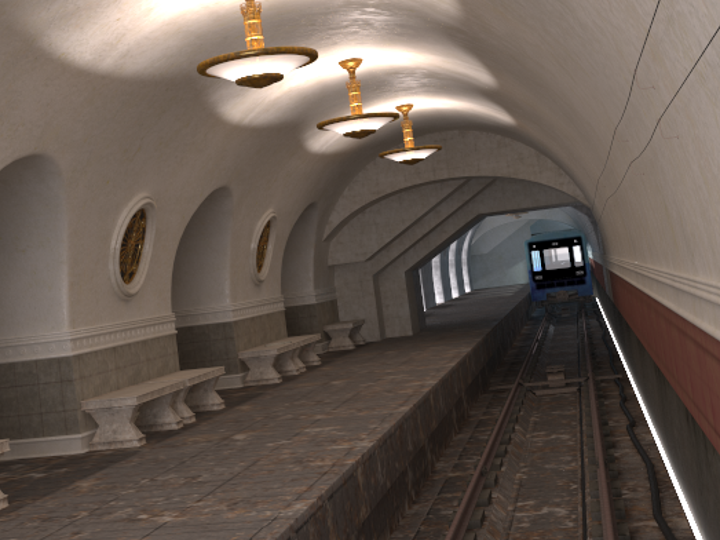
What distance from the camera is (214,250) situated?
18.0m

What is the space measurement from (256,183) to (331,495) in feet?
32.4

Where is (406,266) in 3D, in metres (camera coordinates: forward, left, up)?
(26.73, -1.00, 0.09)

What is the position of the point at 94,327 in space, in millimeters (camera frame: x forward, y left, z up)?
(12798, 2809, -609)

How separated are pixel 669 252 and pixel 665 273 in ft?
1.81

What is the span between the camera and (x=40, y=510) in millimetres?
8973

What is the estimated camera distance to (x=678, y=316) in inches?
317

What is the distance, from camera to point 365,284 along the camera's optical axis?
26.1 m

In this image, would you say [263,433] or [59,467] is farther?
[263,433]

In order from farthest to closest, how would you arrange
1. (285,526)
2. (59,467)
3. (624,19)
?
(59,467), (285,526), (624,19)

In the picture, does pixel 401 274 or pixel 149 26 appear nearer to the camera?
pixel 149 26

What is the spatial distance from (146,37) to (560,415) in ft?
37.3

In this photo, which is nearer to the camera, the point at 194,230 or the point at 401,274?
the point at 194,230

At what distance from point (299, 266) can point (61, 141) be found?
1319cm

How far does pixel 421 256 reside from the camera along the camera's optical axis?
26.7 m

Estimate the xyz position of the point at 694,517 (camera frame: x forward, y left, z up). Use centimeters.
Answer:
(1105, -287, -212)

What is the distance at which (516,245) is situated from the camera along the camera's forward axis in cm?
6163

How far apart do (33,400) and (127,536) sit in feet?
16.4

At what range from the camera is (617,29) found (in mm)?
5418

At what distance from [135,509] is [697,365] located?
3921mm

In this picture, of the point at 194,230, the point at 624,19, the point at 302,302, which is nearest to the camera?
the point at 624,19

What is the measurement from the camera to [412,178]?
79.4 ft

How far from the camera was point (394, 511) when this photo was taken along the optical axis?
1210 cm
